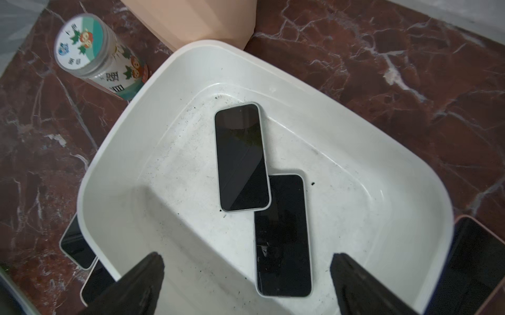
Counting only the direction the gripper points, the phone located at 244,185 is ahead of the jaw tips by 15 centimetres.
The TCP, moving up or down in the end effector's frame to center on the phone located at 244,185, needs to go 6 centimetres down.
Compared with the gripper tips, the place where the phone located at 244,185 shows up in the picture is higher.
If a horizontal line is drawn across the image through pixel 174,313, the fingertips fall above it.
